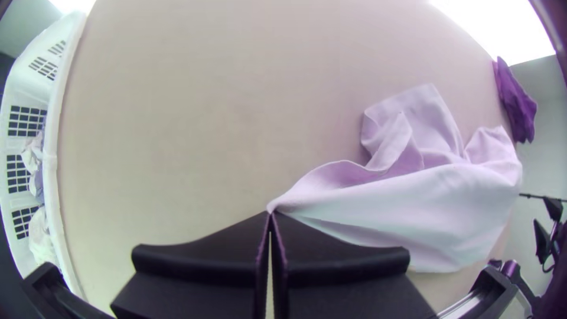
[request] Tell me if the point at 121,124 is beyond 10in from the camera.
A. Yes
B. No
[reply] B
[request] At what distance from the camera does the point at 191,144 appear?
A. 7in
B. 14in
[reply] A
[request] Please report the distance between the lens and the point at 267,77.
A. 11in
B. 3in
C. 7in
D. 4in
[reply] C
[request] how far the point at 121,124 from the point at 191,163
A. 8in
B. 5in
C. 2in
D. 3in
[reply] D
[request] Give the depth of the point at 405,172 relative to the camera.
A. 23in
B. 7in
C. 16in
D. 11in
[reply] B
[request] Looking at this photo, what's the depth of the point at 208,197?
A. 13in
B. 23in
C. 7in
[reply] C
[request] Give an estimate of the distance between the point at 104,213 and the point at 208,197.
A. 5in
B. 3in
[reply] A
